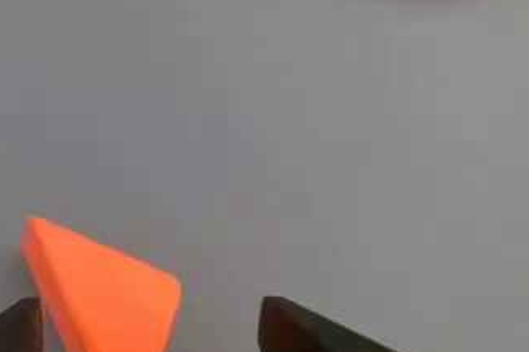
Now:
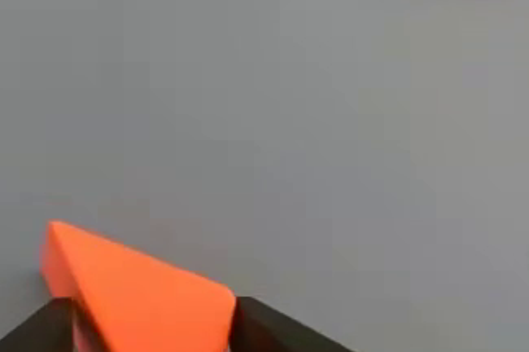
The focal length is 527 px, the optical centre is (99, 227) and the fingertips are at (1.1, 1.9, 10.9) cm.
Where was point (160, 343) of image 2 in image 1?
[121, 323]
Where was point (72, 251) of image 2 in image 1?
[47, 243]
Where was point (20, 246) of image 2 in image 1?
[2, 230]
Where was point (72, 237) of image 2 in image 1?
[48, 231]
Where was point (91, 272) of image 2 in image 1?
[64, 263]
